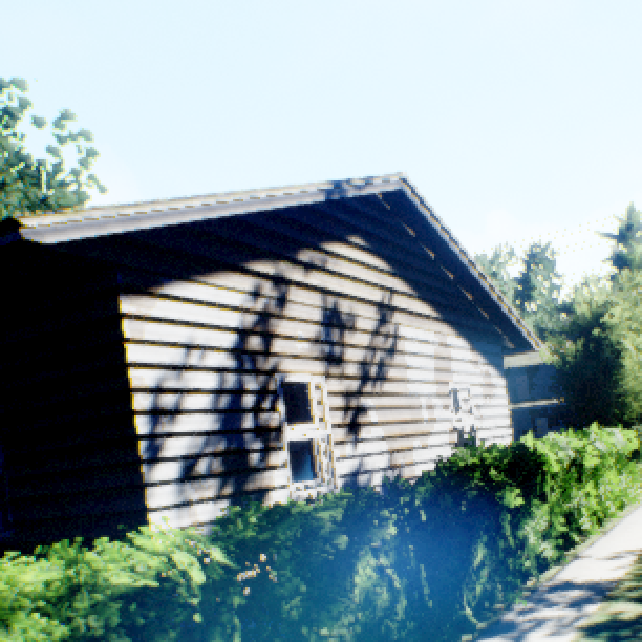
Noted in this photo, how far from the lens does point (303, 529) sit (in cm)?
589

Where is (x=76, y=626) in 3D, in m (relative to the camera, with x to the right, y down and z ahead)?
(-1.51, 1.90, 4.21)

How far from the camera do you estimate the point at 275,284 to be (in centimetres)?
893

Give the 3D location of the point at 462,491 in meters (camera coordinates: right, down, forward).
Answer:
(1.68, 2.05, 7.74)

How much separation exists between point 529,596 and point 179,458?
5.34m

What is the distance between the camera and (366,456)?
31.9ft

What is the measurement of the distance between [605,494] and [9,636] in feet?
42.5

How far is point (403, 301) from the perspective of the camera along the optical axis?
11681mm

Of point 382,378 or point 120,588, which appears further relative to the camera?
point 382,378

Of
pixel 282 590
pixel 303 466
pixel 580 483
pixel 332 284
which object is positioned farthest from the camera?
pixel 303 466

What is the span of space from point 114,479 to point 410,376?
5715 mm

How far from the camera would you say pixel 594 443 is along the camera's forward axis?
1381 cm

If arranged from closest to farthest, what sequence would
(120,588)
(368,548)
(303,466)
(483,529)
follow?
(120,588)
(368,548)
(483,529)
(303,466)

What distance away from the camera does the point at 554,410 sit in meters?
54.3

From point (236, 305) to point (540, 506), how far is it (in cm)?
656

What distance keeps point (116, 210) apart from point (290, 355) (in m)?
3.09

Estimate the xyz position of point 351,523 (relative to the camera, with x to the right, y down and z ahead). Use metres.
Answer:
(0.27, 1.92, 6.19)

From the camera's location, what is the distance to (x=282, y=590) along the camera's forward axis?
5501mm

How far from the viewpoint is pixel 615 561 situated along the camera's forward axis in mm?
10203

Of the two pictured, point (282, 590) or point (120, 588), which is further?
point (282, 590)

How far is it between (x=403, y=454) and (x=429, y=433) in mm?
1034

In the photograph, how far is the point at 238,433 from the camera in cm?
776

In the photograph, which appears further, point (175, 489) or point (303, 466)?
point (303, 466)
